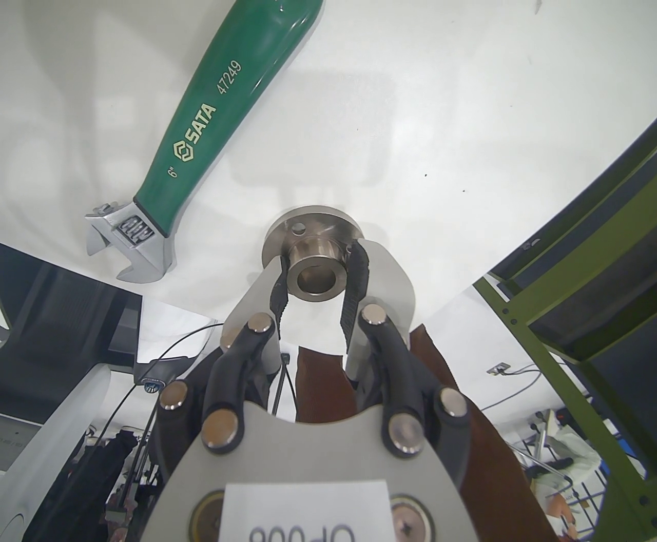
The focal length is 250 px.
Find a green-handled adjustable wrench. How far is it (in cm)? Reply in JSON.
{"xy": [258, 34], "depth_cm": 7.0}
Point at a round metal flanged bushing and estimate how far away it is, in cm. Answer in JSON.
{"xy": [313, 236], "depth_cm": 11.7}
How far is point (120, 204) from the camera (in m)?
0.109
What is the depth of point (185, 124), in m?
0.084
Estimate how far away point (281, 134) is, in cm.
9.6
